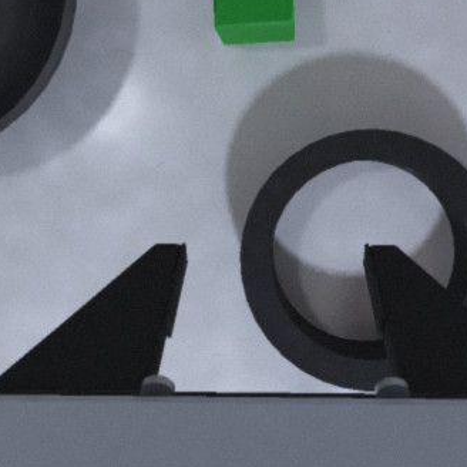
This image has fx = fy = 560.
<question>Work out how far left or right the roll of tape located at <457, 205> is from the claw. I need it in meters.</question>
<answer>0.069 m to the right to line up with the roll of tape located at <457, 205>.</answer>
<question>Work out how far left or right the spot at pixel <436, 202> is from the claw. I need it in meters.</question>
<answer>0.068 m to the right to line up with the spot at pixel <436, 202>.</answer>
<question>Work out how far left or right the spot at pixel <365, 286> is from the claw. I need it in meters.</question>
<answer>0.038 m to the right to line up with the spot at pixel <365, 286>.</answer>
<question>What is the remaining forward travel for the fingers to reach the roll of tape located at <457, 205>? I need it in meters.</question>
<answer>The roll of tape located at <457, 205>: 0.075 m.</answer>
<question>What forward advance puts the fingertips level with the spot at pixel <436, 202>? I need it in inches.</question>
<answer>3.8 in from the fingertips.</answer>
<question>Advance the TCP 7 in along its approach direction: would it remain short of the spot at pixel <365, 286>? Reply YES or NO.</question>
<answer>NO</answer>
